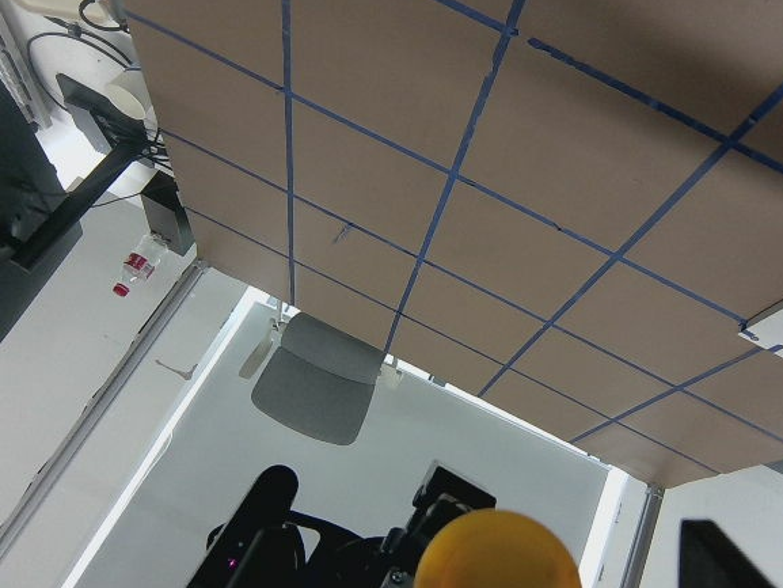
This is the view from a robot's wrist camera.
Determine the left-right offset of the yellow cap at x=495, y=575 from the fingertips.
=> 0.5 cm to the right
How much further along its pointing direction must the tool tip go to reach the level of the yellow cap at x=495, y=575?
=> 2.1 cm
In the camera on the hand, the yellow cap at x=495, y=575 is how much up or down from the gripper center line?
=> 2.2 cm down
